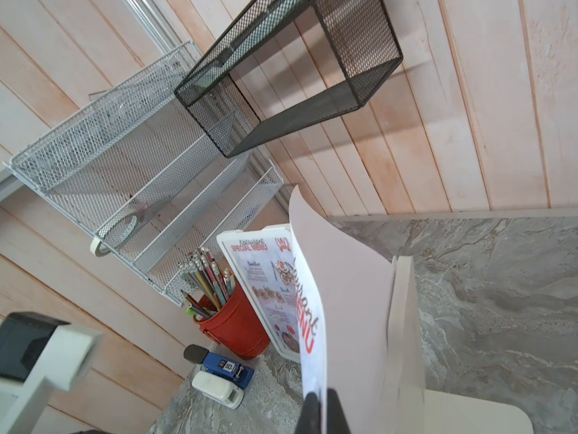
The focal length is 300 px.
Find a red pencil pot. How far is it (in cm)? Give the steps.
Position in the image: (232, 328)
Opposite edges: (221, 308), (263, 351)
Apparent size = √((263 − 221)² + (351 − 308)²) = 60 px
Real size ≈ 11.0 cm
Distance from the camera = focal length × real size / apparent size = 300 × 11.0 / 60 = 55.0 cm
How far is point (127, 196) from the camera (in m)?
0.58
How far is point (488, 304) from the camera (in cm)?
36.7
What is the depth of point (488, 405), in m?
0.29
